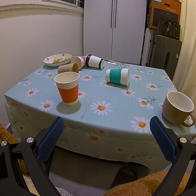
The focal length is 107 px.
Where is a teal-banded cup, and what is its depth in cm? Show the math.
Position in the image: (117, 77)
Endpoints: (105, 76), (129, 77)
Span in pixels = √((129 − 105)² + (77 − 76)²) = 24 px
True span ≈ 9.9 cm
Depth = focal length × true span ÷ span in pixels = 107 × 9.9 ÷ 24 = 44.1 cm
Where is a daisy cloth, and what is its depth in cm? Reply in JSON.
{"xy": [107, 94], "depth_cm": 39.4}
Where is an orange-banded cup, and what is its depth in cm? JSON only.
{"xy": [68, 89], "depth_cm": 29.5}
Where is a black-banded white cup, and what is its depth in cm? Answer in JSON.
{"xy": [94, 61], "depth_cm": 56.3}
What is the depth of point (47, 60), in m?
0.653
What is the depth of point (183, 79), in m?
1.047
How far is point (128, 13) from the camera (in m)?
1.347
